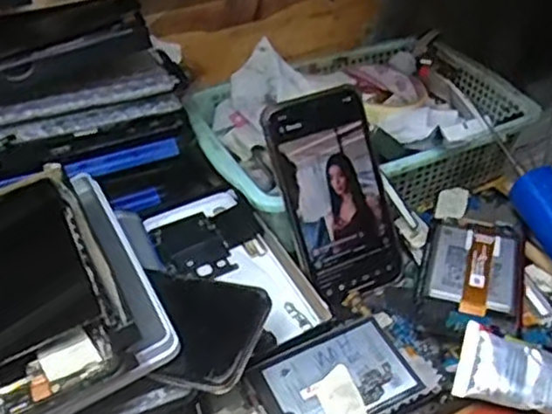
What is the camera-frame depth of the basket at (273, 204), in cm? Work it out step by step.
Edge pixels: (185, 97), (539, 113)
True size across the view ≈ 30.0 cm
Size in pixels = √((539 − 185)² + (113 − 97)²) = 354 px
Focal length ≈ 680 px
Distance from the camera = focal length × true size ÷ size in pixels = 680 × 30.0 ÷ 354 = 57.6 cm
